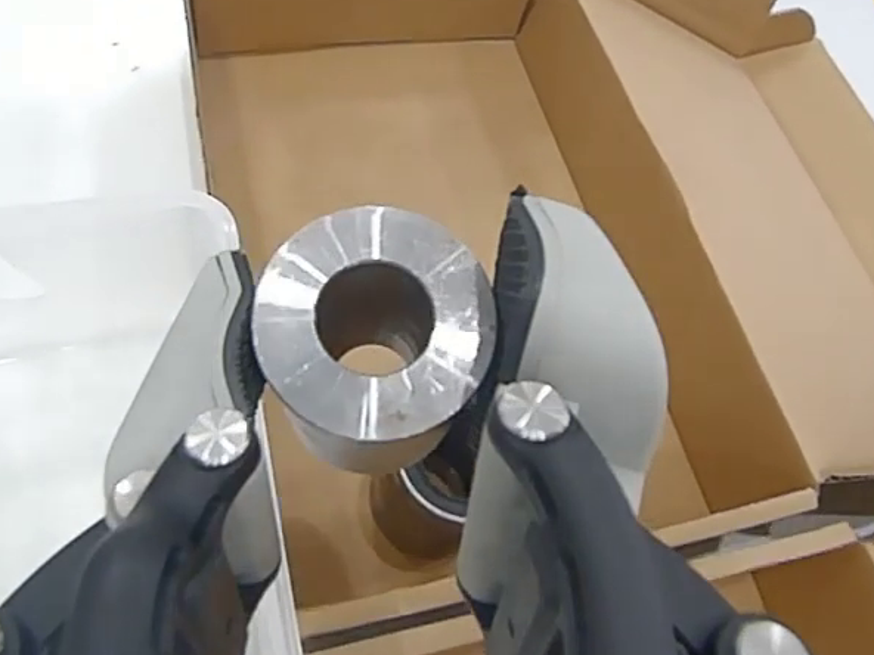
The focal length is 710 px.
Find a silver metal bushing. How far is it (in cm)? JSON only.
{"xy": [374, 270], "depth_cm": 11.9}
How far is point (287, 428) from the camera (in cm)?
31.1
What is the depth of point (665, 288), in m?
0.338
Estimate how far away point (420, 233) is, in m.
0.120
